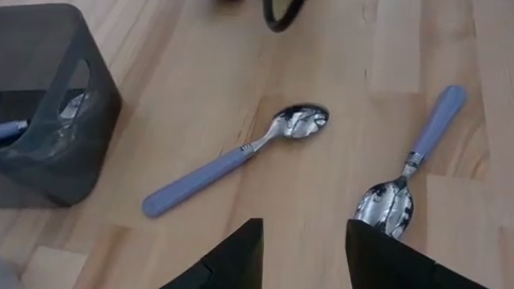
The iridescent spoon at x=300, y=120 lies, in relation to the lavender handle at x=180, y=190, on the right side of it in the image.
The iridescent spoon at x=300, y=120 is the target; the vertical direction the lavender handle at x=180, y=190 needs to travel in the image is up.
